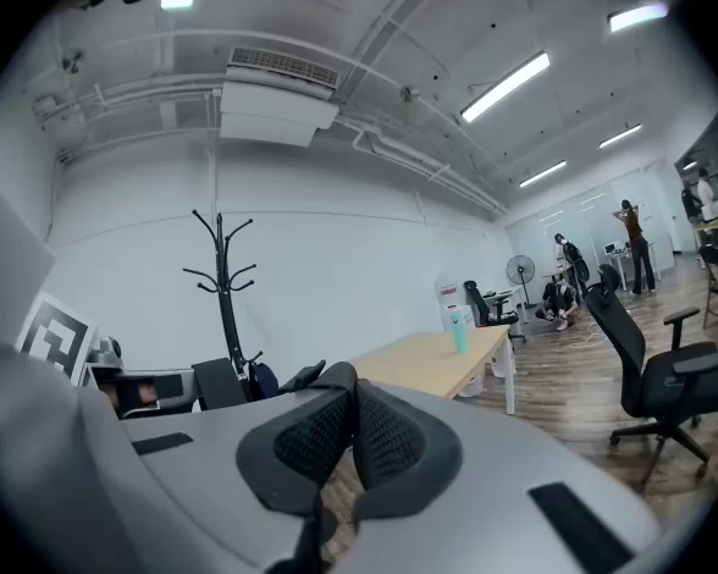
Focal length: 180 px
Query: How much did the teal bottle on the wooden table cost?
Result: The price of the bottle cannot be determined from the photo.
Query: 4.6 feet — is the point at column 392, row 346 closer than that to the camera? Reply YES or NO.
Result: NO
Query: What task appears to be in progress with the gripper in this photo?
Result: No specific manipulation task is evident; the gripper is simply facing into an office-like room.
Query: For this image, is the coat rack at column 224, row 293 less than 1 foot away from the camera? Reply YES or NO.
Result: NO
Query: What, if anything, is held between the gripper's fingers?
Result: Nothing visible.
